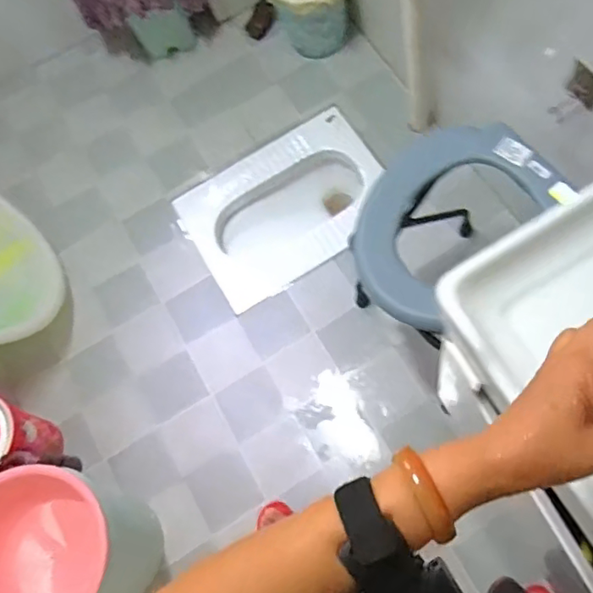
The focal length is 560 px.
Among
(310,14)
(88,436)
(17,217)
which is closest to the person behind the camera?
(88,436)

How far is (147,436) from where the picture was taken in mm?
1457

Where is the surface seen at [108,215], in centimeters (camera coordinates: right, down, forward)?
(-55.6, -23.8, 175.4)

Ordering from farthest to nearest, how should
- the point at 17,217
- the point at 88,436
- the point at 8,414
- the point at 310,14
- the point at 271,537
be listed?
the point at 17,217
the point at 310,14
the point at 88,436
the point at 8,414
the point at 271,537

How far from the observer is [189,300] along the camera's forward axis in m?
1.578

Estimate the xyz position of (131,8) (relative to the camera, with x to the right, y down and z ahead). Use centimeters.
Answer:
(-46.4, -81.7, 170.8)

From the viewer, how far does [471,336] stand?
546 millimetres

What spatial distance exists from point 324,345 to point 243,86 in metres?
0.908

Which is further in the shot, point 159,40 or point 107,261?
point 159,40

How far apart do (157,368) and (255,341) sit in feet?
0.872

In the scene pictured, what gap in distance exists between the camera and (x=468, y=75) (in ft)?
4.232

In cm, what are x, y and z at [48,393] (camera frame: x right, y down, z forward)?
(-64.0, 25.7, 151.1)

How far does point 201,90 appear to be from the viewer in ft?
6.080

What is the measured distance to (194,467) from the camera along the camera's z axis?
141.7 cm

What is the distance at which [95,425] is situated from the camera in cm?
146.6

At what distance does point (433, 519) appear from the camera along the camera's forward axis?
0.300 m

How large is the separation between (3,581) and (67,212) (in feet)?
3.482

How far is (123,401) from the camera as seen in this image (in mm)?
1485

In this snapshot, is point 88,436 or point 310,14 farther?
point 310,14

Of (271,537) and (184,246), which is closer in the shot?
(271,537)

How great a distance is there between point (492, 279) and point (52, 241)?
1.476 meters

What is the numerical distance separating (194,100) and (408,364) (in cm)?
108.3

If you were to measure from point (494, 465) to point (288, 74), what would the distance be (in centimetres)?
171.7
